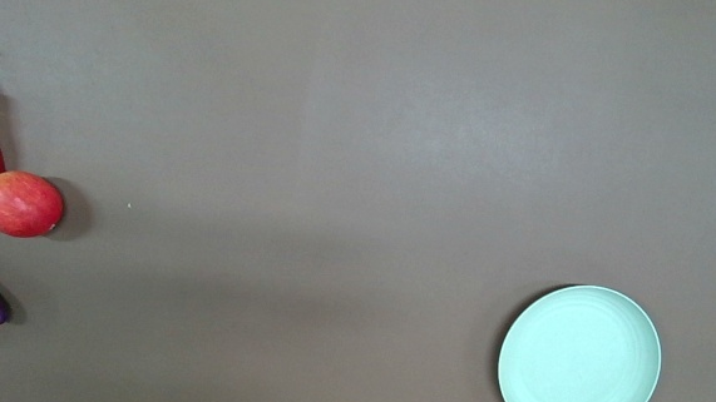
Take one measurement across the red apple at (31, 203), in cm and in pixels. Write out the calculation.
True span ≈ 7.3 cm
Opposite edges: (31, 174), (31, 236)
Span in the image = 236 - 174 = 62 px
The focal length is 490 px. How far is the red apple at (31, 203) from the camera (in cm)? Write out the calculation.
Depth = focal length × true span / span in the image = 490 × 7.3 / 62 = 57.7 cm
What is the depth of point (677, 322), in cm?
67.4
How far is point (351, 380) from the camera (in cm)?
66.9
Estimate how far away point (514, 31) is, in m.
0.600
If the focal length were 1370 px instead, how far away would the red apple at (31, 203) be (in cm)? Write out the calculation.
Depth = focal length × true span / span in the image = 1370 × 7.3 / 62 = 161.3 cm
